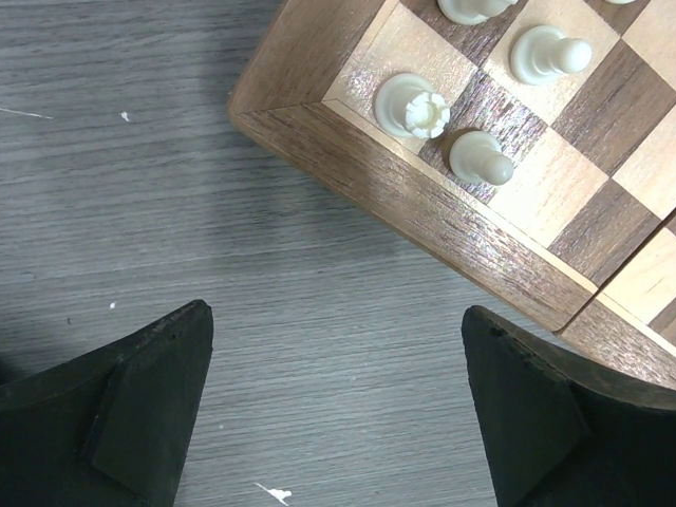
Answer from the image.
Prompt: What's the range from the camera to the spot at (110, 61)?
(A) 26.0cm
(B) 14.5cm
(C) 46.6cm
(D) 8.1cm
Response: B

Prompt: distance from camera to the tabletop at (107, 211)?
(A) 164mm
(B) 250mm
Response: A

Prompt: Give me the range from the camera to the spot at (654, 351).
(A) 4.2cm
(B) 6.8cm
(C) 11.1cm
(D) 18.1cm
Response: D

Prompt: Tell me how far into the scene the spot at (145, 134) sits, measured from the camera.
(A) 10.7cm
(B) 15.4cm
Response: B

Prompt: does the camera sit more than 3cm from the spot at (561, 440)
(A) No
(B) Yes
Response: B

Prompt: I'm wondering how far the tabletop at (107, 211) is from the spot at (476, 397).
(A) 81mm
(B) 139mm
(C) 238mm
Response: B

